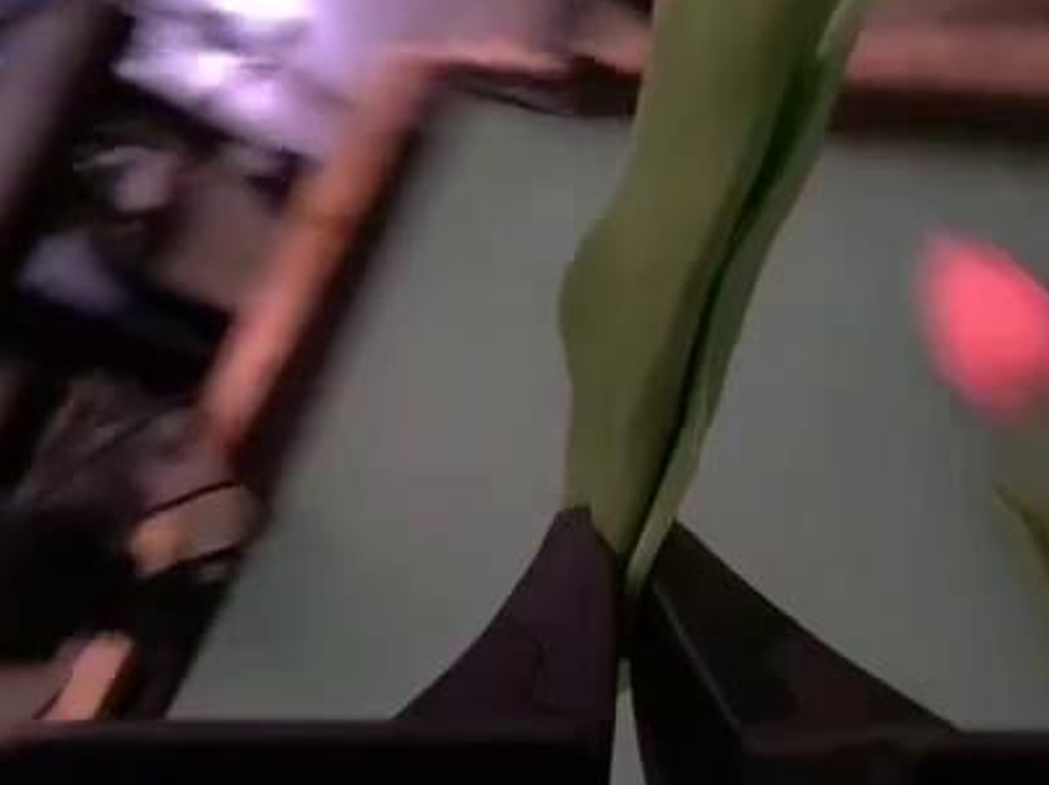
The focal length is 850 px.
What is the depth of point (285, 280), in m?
0.591
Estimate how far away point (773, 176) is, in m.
0.086
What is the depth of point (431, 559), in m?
0.394
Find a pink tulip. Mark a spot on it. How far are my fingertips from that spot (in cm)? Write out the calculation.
Where the fingertips would meet: at (622, 546), depth ≈ 10.9 cm
Pink tulip: at (998, 327), depth ≈ 23.3 cm
Ahead = object depth - fingertip depth = 23.3 - 10.9 = 12.4 cm
Right of the fingertips ≈ 11.6 cm
Down from the fingertips ≈ -3.9 cm
Distance = sqrt(ahead^2 + right^2 + down^2) = sqrt(12.4^2 + 11.6^2 + (-3.9)^2) = 17.4 cm
